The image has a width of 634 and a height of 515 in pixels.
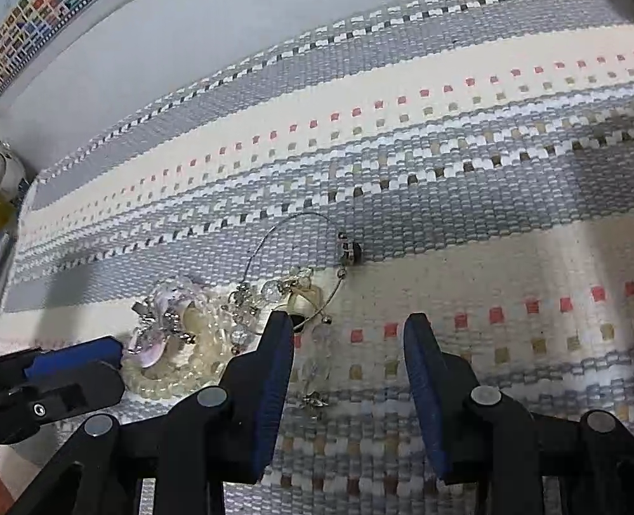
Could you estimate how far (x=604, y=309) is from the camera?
0.10 meters

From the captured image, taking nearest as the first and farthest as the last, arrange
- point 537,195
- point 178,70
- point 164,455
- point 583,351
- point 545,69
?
point 164,455 → point 583,351 → point 537,195 → point 545,69 → point 178,70

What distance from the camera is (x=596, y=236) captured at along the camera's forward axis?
4.59 inches

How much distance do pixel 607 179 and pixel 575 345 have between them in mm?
71

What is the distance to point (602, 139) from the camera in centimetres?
13.0

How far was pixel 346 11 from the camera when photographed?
0.799ft

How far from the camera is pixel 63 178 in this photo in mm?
352

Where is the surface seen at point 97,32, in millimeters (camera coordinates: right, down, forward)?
(-204, -195, 267)

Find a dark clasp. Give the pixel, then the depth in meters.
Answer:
(351, 250), 0.163 meters

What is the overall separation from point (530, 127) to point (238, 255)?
6.01 inches

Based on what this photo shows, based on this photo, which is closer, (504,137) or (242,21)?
(504,137)

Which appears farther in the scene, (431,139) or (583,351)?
(431,139)

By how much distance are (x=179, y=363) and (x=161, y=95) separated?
10.62 inches

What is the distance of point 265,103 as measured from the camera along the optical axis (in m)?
0.24

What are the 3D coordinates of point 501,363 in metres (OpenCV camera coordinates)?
(0.060, 0.036, 0.115)

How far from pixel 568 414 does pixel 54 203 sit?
44.7 centimetres

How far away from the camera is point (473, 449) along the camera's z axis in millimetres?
67

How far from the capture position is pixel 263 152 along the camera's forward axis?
0.723ft
